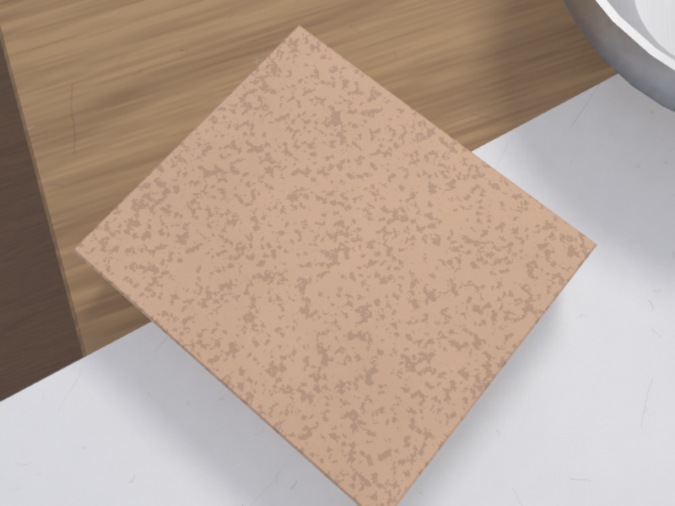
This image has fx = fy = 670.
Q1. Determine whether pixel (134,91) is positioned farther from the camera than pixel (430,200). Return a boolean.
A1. True

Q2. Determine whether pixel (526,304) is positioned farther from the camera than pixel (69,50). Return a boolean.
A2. False

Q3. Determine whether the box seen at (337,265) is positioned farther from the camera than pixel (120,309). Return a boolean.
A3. False

